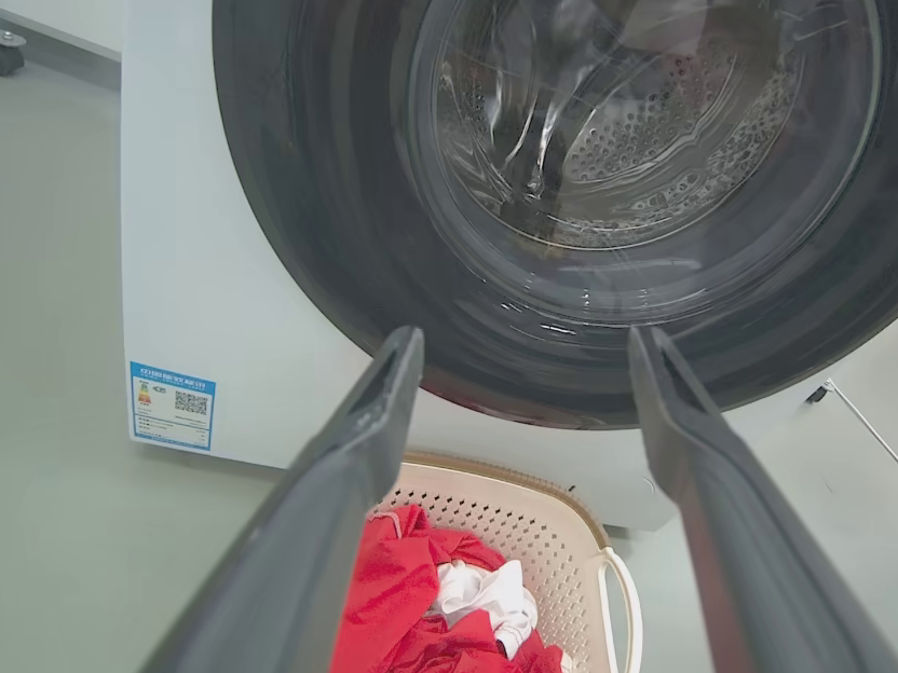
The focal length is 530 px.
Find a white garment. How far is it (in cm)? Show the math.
Position in the image: (475, 590)
Edge pixels: (437, 569), (535, 622)
Span in the image = √((535 − 437)² + (622 − 569)²) = 111 px
True span ≈ 10.4 cm
Distance = focal length × true span / span in the image = 530 × 10.4 / 111 = 49.7 cm
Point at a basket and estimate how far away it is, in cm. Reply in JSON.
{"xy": [524, 517], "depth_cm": 51.9}
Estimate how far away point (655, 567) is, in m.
0.71
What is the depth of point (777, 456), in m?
1.00
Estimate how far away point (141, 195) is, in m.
0.36
